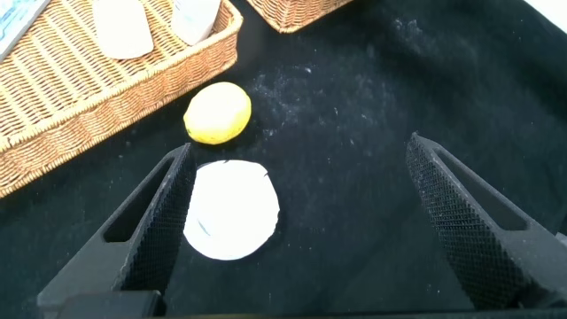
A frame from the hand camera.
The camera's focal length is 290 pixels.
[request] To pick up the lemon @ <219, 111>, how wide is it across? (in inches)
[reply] 3.1 in
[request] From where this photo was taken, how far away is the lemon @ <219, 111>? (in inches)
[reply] 12.3 in
